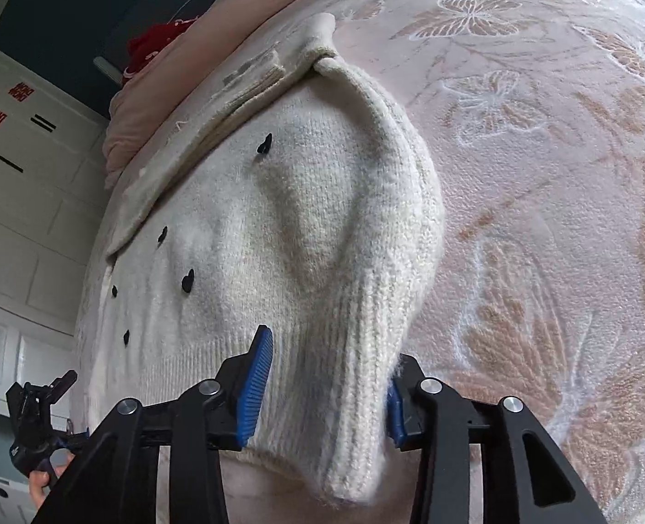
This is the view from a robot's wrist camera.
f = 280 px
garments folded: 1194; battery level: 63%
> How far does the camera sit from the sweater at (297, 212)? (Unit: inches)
Approximately 6in
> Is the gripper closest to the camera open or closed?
The gripper is open, with a gap between its jaws.
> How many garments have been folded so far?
1194 garments
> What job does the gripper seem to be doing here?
It seems to be folding or arranging a sweater on a bed.
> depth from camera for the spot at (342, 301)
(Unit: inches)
Approximately 4in
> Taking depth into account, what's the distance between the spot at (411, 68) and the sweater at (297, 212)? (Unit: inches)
Approximately 6in
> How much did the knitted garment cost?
Can't tell from the photo.
